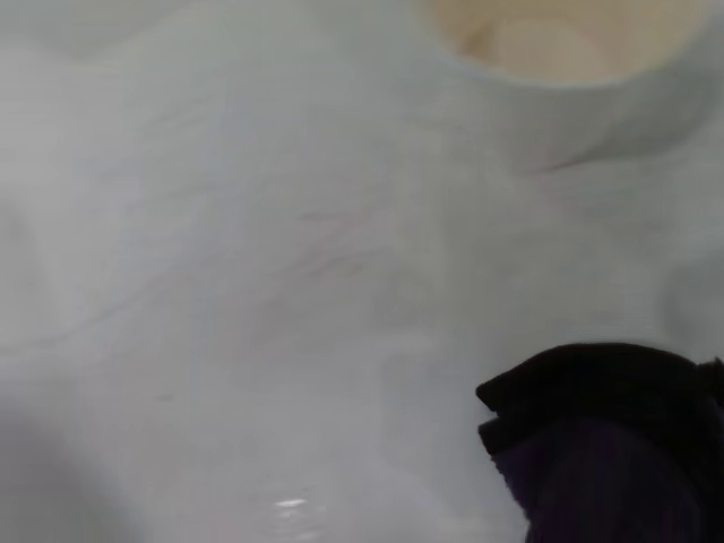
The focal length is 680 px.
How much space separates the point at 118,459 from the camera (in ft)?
0.796

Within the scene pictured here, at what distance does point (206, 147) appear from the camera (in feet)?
0.847

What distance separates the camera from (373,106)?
24.9cm

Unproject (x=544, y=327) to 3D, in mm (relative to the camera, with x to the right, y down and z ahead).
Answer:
(57, 18, 225)

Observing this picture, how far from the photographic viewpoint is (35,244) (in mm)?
262

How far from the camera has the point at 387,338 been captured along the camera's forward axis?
0.236 m

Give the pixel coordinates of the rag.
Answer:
(605, 434)

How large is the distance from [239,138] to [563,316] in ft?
0.437

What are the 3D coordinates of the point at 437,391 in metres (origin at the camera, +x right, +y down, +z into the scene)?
(0.023, 0.040, 0.231)

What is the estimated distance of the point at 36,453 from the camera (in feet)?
0.809

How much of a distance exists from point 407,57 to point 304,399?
12.9 cm

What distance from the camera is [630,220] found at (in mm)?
223

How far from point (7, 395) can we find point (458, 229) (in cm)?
17.4

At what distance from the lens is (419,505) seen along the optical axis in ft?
0.745
